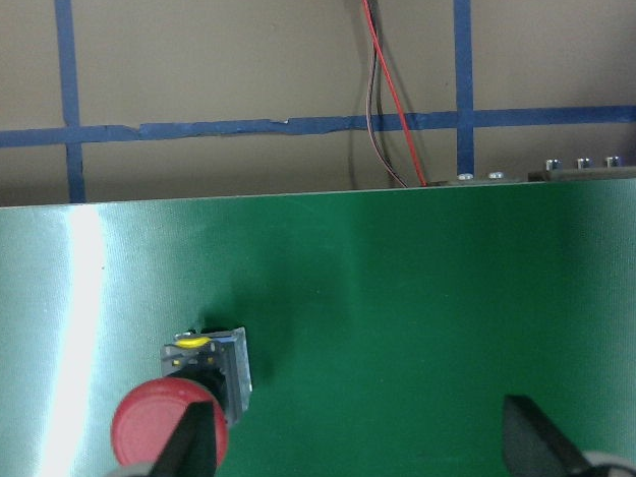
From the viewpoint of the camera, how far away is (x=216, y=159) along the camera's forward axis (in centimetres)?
28.5

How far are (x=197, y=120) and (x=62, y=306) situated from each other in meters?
0.128

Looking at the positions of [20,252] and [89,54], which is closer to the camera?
[20,252]

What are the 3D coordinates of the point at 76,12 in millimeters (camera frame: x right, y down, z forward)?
(-143, -134, 279)

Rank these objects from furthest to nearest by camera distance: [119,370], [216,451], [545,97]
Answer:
[545,97], [119,370], [216,451]

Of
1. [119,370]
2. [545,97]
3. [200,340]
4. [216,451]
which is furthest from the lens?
[545,97]

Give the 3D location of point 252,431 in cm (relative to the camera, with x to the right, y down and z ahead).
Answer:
(-3.1, 9.3, 22.8)

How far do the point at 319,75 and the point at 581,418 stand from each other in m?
0.229

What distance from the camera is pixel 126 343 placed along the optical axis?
0.228m

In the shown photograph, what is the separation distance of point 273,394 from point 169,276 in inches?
2.97

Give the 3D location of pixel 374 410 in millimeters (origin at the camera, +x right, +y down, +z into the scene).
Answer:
(27, 83, 226)

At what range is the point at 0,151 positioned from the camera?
0.288m

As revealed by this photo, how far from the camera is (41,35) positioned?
28.1cm

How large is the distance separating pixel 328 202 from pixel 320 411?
3.95 inches

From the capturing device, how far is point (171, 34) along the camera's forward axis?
0.914ft

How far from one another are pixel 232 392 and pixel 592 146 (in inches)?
9.71

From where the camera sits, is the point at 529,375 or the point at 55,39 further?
the point at 55,39

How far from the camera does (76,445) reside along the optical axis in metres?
0.232

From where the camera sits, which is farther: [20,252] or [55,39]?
[55,39]

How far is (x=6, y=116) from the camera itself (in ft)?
0.939

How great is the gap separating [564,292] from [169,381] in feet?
0.585

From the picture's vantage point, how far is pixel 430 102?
0.278 meters

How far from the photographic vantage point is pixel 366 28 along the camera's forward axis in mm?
275
